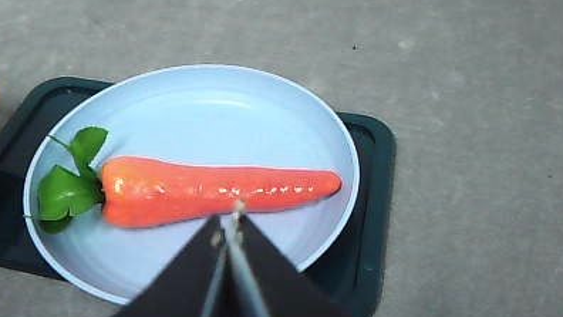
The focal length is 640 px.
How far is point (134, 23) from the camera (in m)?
0.560
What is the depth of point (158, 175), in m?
0.359
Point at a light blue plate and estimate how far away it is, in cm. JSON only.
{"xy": [189, 111], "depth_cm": 44.5}
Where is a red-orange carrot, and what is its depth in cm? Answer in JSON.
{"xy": [216, 186], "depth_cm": 36.3}
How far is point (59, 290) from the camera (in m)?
0.361
